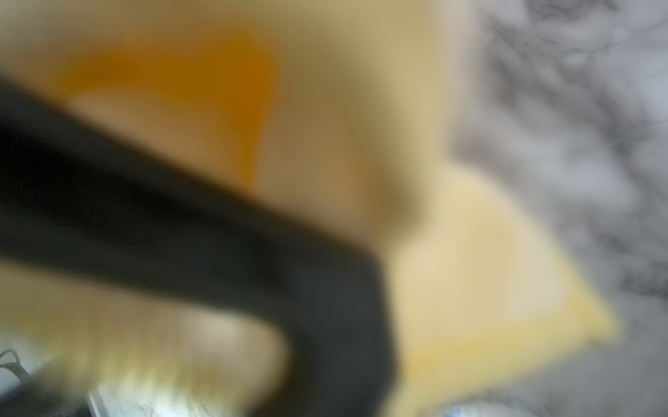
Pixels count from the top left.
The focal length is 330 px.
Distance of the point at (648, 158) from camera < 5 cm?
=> Nope
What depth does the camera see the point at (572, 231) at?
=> 10.5 cm
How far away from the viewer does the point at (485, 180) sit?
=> 11.6 cm
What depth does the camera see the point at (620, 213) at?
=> 10.0 cm
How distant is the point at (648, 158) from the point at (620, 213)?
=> 1.5 cm
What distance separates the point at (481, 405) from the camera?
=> 11.7 cm
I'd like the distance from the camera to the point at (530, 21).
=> 10.9 cm
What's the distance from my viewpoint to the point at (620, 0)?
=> 9.9 cm
